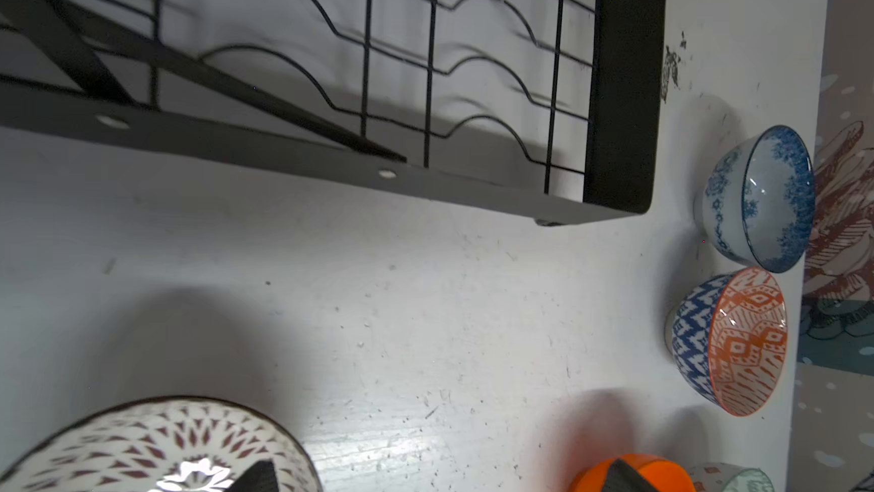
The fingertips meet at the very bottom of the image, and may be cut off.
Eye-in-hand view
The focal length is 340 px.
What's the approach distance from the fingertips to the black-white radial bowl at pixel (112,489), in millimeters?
42
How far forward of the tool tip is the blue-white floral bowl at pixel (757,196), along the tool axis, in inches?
10.8
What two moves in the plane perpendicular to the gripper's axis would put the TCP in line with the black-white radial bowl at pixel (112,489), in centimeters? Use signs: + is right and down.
[-15.1, 6.5]
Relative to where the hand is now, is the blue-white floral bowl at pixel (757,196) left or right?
right
